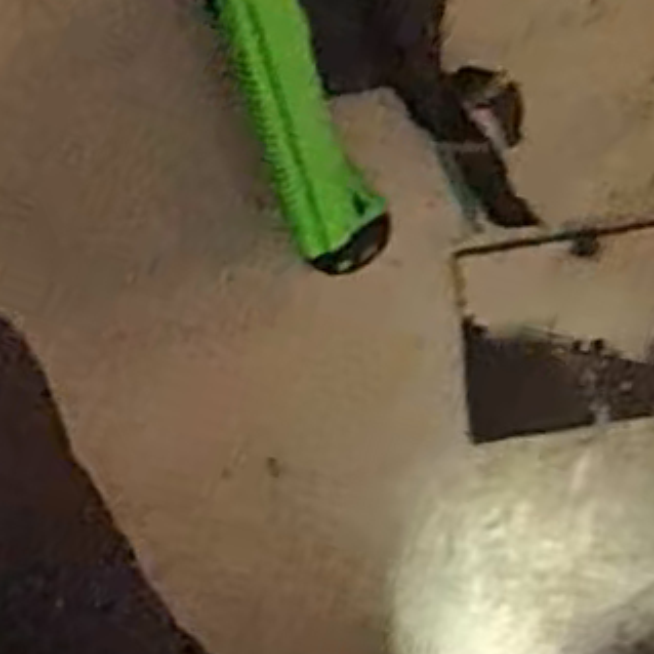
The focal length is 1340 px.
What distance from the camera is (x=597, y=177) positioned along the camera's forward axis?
1.909ft

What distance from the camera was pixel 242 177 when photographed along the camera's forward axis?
0.572 metres

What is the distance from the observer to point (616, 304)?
2.052ft

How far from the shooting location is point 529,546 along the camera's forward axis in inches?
28.51

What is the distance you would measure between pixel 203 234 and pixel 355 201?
87 millimetres

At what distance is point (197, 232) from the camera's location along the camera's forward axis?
0.593m

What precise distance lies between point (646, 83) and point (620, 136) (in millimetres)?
27

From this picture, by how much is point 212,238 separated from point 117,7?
0.391 ft

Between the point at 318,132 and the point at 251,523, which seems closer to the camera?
the point at 318,132

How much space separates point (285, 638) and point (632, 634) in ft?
0.664

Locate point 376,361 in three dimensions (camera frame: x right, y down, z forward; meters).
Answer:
(0.024, 0.017, 0.645)

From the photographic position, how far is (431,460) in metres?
0.685

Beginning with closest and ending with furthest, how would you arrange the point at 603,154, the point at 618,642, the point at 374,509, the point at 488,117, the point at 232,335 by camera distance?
the point at 488,117 < the point at 603,154 < the point at 232,335 < the point at 374,509 < the point at 618,642

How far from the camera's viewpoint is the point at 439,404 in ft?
2.173

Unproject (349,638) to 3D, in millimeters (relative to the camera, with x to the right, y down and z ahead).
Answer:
(13, 174, 761)

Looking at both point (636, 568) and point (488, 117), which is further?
point (636, 568)

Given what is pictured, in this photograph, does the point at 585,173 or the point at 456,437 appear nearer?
the point at 585,173

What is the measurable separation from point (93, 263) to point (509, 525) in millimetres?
265

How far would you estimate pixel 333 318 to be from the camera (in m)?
0.627

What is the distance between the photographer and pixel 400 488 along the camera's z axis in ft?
2.292

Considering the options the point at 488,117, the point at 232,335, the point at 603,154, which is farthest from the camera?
the point at 232,335

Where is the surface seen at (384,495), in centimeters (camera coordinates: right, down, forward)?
(3.0, 8.7, 70.3)

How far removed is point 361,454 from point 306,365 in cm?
6.5
